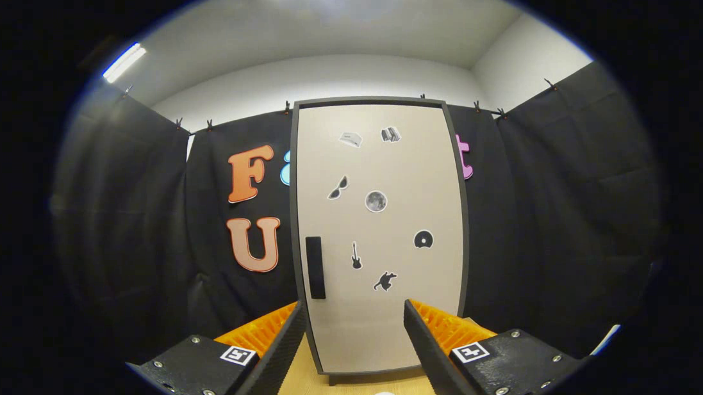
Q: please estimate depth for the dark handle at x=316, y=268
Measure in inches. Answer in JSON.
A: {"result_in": 15.1}
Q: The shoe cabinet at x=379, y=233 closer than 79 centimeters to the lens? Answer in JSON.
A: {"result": true}
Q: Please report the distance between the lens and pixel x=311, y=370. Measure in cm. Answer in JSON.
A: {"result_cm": 45.3}
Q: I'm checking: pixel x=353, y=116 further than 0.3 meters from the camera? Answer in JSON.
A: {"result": true}
